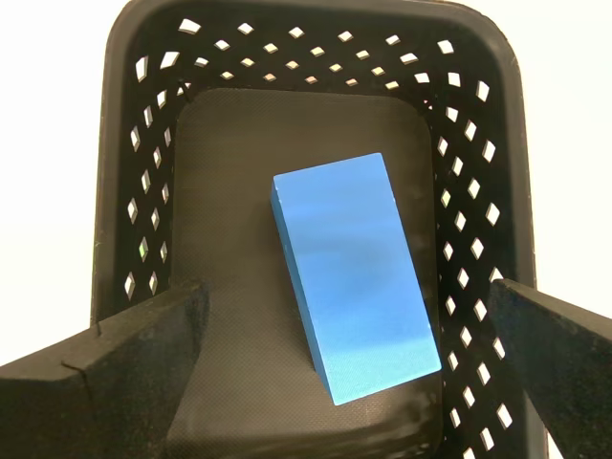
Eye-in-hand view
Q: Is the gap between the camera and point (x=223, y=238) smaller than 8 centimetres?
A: No.
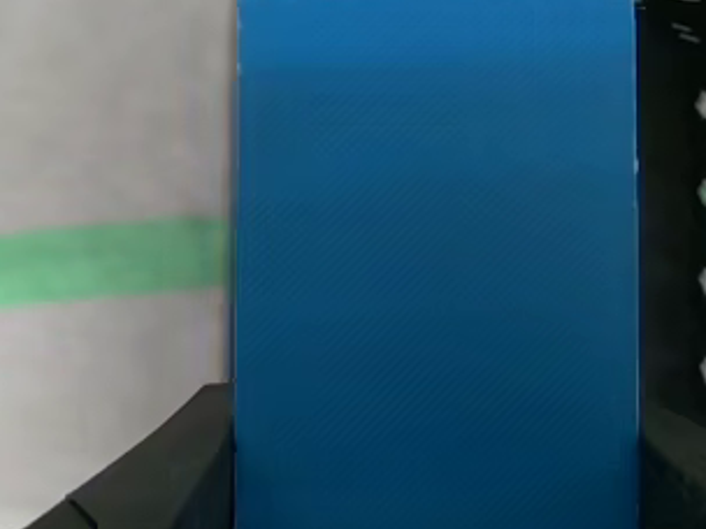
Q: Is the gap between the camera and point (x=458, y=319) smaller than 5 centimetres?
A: No.
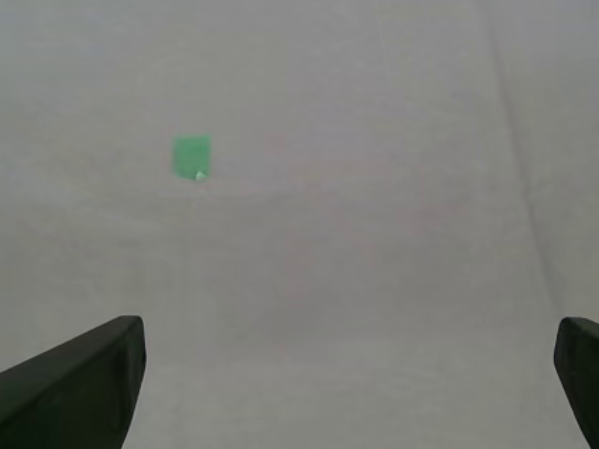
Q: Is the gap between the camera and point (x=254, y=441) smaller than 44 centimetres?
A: Yes.
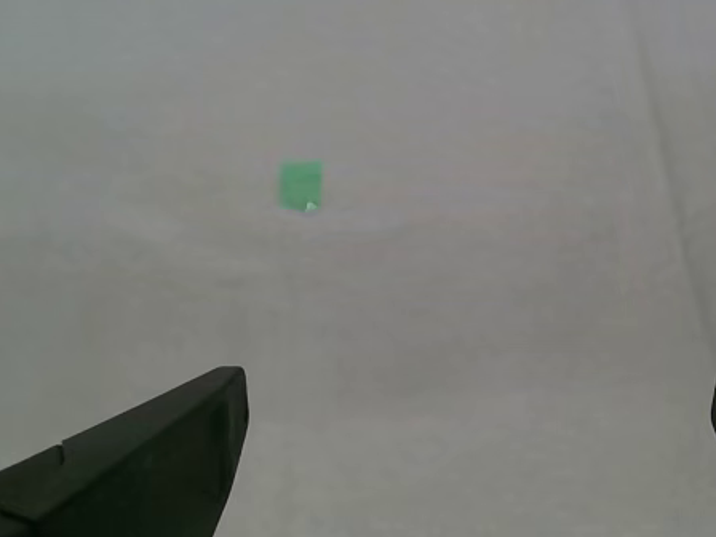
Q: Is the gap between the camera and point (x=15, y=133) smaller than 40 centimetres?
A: Yes.
